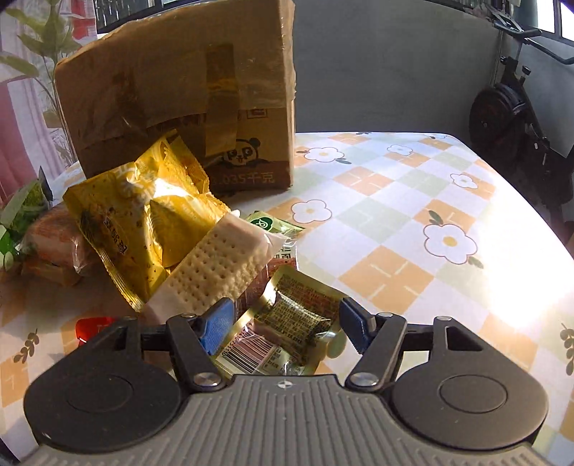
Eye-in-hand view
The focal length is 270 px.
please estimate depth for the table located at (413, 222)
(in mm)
239 mm

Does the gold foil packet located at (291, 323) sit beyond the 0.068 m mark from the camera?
yes

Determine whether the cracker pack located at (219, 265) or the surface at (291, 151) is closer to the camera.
the cracker pack located at (219, 265)

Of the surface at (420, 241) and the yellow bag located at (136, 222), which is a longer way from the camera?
the surface at (420, 241)

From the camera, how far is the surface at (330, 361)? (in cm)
13.7 cm

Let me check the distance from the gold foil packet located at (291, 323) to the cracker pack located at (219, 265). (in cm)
6.2 cm

